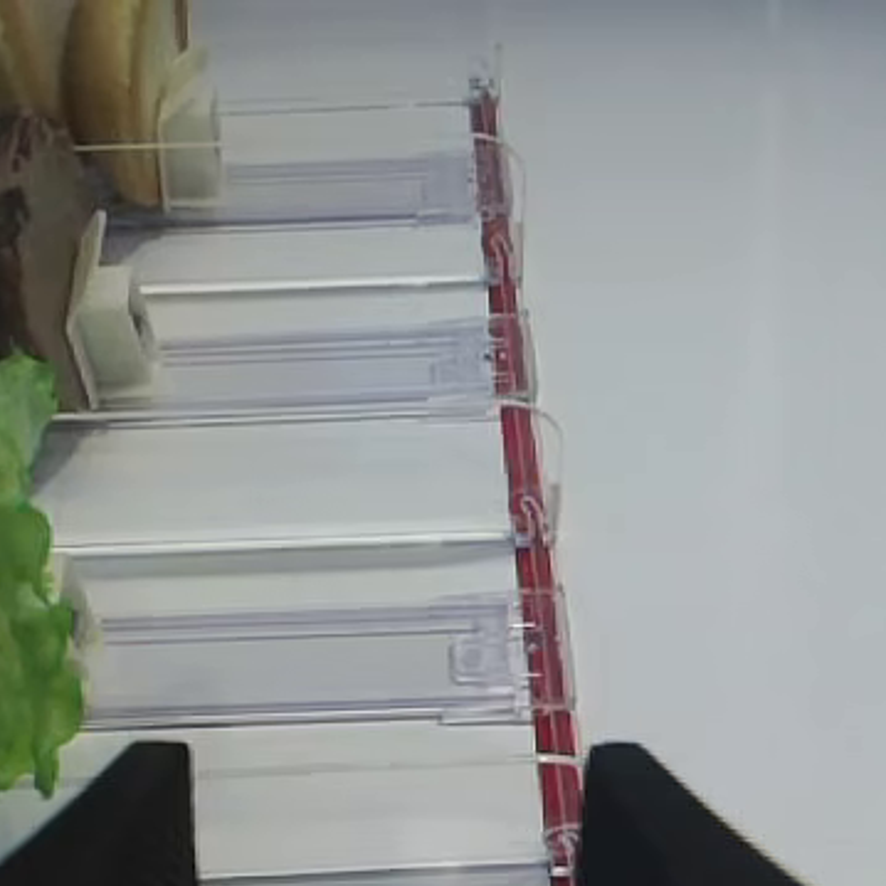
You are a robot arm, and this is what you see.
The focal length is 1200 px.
Would the gripper still be short of the lettuce after advancing 3.3 inches in the direction it points? Yes.
Compared with the jaws, is the lettuce on the left or the right? Left.
